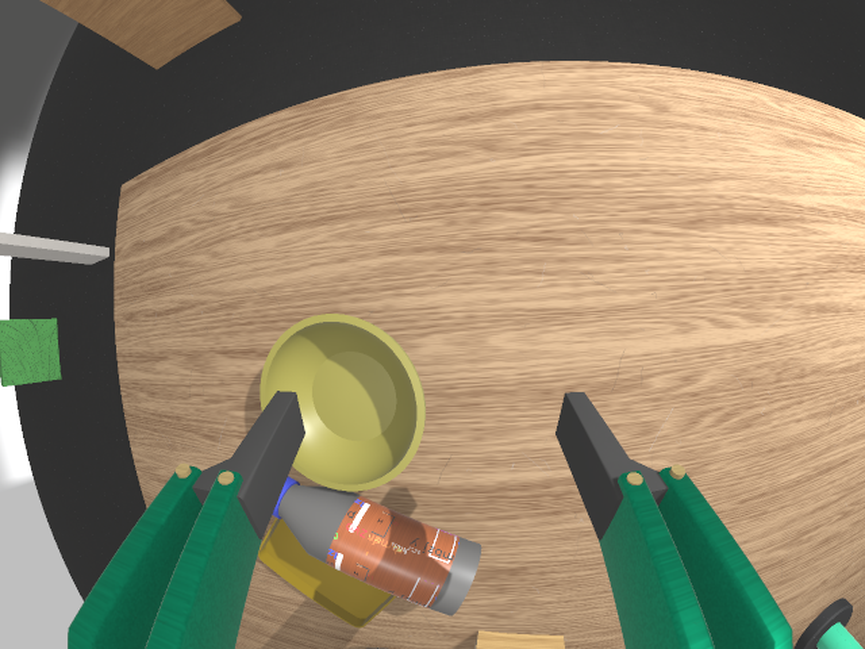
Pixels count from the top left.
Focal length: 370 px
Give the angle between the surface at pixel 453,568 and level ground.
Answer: 50 degrees
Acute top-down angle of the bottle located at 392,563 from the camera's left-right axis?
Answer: 20 degrees
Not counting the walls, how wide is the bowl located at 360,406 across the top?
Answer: 4 inches
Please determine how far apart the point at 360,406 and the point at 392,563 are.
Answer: 4 inches
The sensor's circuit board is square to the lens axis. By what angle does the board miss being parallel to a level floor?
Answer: 11 degrees
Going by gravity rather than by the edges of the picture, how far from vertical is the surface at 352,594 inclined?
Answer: 90 degrees
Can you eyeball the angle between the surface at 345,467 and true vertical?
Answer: 36 degrees
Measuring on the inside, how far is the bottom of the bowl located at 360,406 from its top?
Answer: 1 inch
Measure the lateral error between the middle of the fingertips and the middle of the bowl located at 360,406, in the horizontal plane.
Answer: 3 inches
